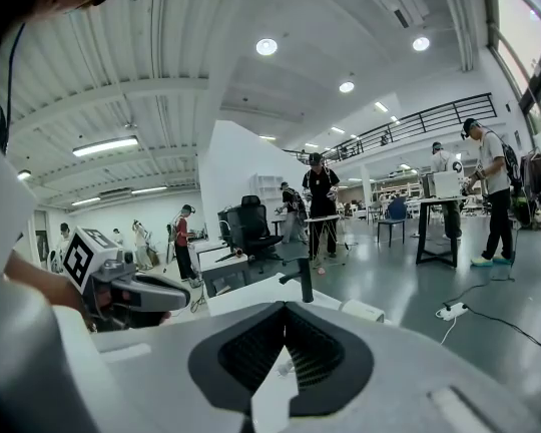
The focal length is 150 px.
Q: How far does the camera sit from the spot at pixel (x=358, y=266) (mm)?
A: 1627 millimetres.
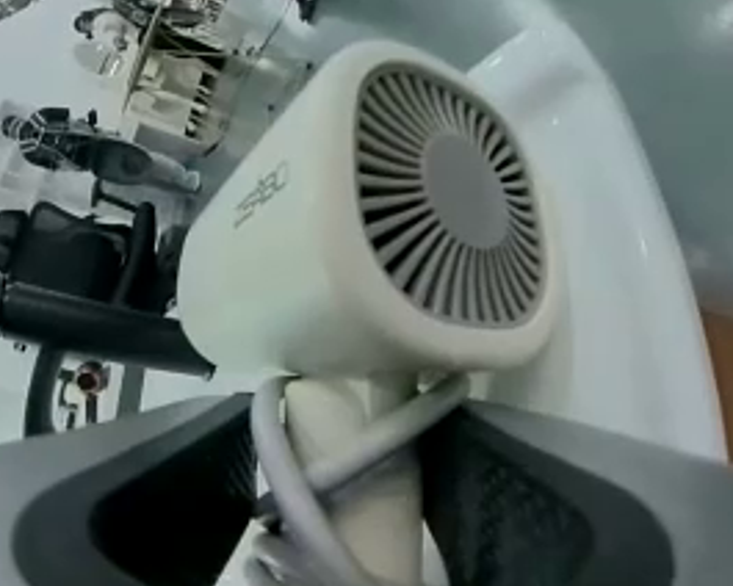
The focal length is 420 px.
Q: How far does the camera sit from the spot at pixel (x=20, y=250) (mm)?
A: 1758 millimetres.
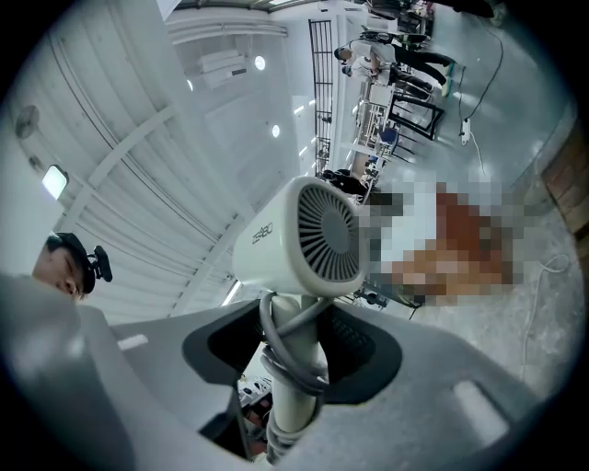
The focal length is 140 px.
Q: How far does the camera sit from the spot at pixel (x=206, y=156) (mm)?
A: 1296 millimetres.
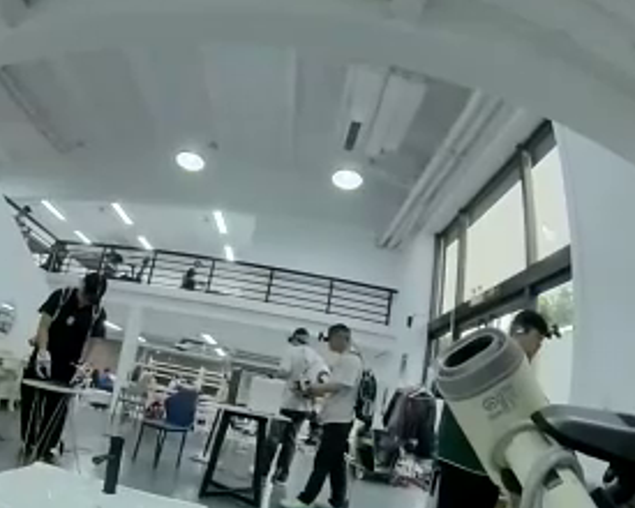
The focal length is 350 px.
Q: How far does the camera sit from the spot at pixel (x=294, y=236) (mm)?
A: 7482 millimetres.
